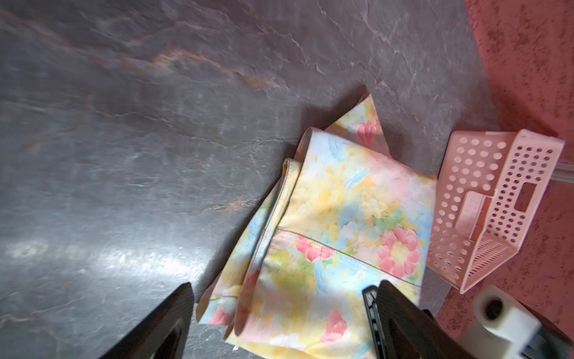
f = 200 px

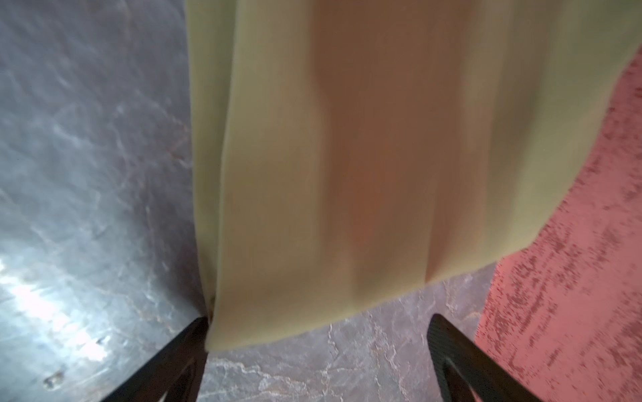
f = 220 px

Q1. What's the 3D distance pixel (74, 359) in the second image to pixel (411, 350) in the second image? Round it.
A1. About 10 in.

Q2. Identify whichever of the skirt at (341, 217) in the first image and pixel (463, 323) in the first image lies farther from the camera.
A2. Pixel (463, 323) in the first image.

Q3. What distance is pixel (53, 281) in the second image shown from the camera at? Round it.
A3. About 3 in.

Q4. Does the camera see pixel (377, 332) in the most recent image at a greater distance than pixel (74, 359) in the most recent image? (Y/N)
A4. Y.

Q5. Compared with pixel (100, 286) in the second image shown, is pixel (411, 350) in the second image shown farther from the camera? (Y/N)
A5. Y.

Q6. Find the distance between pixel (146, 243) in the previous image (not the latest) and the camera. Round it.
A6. About 6 in.

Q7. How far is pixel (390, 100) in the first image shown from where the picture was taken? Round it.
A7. About 10 in.

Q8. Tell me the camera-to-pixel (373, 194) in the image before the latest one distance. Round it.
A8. About 8 in.

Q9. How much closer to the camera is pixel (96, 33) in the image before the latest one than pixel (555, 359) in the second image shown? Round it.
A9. 6 in.

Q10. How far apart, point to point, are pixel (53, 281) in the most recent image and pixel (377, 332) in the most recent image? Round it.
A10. About 7 in.

